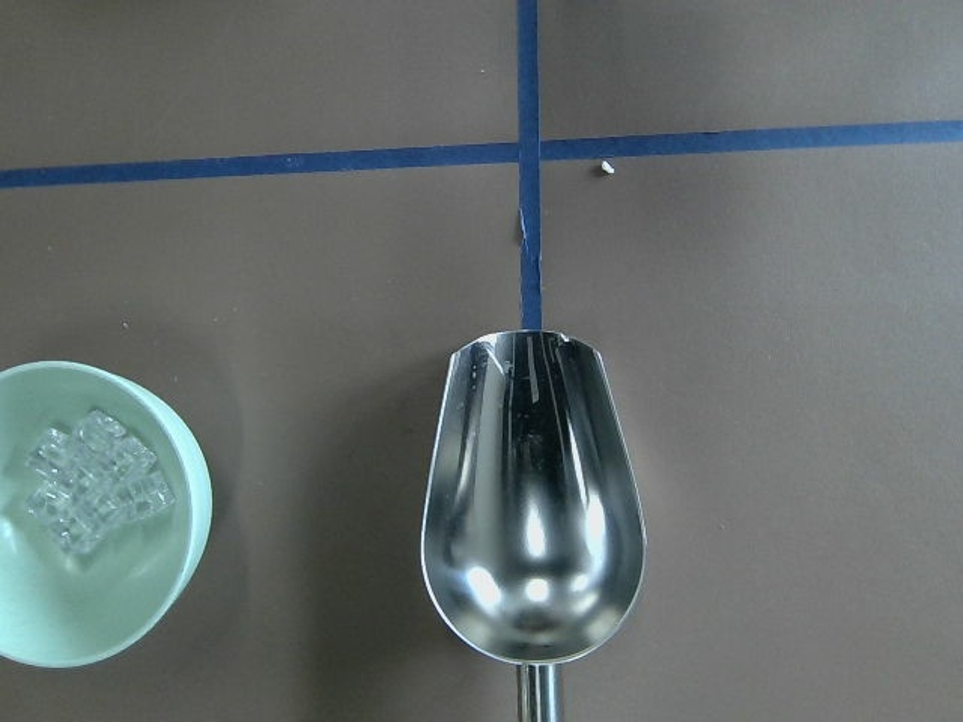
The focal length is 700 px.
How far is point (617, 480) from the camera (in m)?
0.317
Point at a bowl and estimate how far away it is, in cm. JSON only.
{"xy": [170, 599], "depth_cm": 31.2}
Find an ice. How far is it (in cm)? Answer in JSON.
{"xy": [92, 482], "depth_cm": 35.8}
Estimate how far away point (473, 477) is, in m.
0.316
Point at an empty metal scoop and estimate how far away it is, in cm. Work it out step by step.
Position in the image: (536, 512)
Endpoints: (423, 525), (643, 525)
Apparent size = 643 - 423 = 220 px
True size: about 9.9 cm
Distance = focal length * true size / apparent size = 700 * 9.9 / 220 = 31.5 cm
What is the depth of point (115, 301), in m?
0.369
